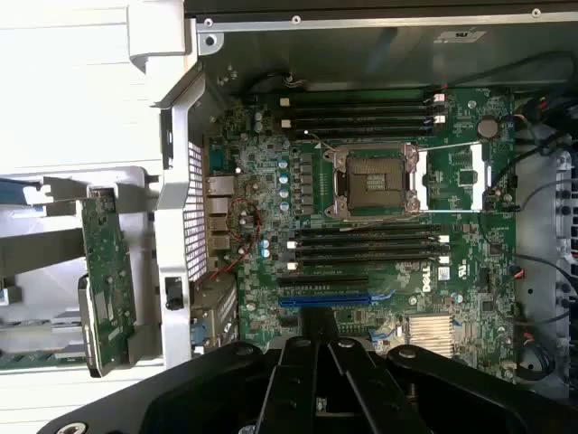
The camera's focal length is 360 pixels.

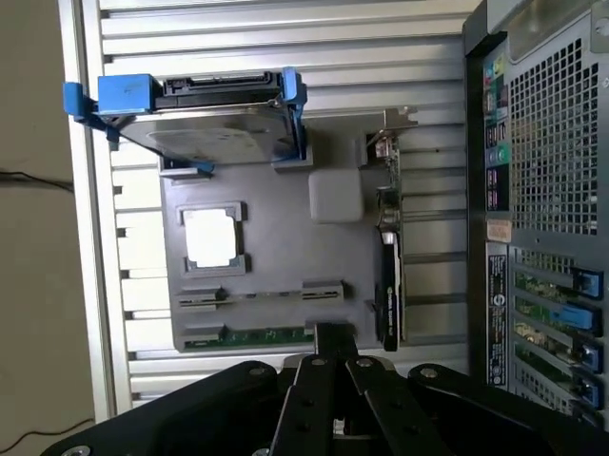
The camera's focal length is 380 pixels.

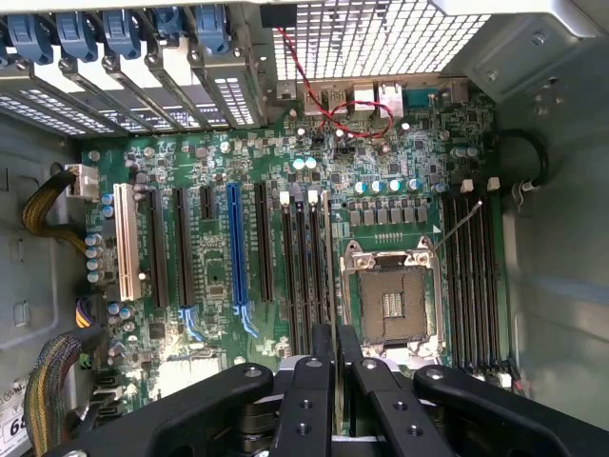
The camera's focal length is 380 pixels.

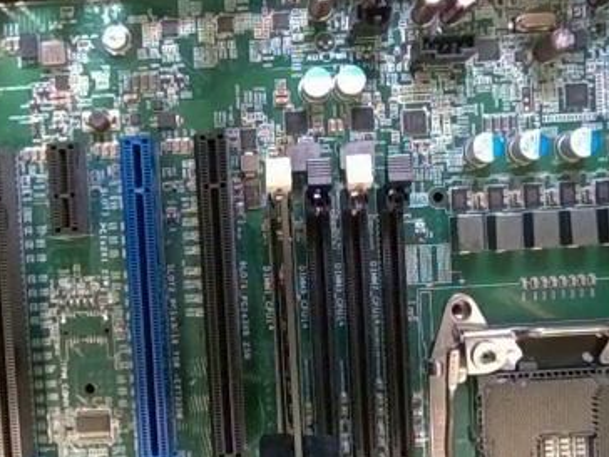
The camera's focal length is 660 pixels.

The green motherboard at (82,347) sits 185 millimetres from the camera.
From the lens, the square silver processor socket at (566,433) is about 192 millimetres away.
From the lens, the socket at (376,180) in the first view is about 356 millimetres away.
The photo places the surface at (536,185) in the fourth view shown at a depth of 194 millimetres.
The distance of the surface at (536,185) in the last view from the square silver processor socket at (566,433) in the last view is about 71 millimetres.
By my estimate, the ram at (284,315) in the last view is 185 millimetres from the camera.
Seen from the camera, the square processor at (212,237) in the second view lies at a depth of 329 millimetres.
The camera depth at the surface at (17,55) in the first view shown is 378 millimetres.
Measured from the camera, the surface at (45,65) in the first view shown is 378 millimetres away.
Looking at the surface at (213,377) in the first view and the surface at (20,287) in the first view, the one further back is the surface at (20,287) in the first view.
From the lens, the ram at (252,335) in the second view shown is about 339 millimetres away.
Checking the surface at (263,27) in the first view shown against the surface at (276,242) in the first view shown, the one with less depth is the surface at (263,27) in the first view shown.
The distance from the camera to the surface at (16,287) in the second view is 1201 millimetres.
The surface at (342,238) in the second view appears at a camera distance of 339 millimetres.
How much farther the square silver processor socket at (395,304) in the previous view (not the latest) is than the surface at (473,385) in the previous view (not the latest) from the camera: 194 millimetres.
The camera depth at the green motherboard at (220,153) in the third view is 290 millimetres.
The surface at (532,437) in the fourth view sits 191 millimetres from the camera.
